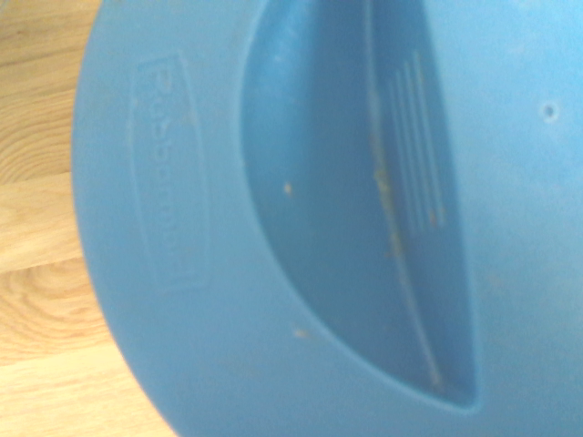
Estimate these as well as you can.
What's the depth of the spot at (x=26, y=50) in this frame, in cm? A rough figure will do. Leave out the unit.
34
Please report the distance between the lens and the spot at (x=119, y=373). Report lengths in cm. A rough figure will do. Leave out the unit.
31
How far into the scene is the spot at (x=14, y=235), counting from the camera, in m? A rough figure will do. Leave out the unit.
0.32
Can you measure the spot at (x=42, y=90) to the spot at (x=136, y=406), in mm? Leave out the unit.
193
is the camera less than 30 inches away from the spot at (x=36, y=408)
Yes.
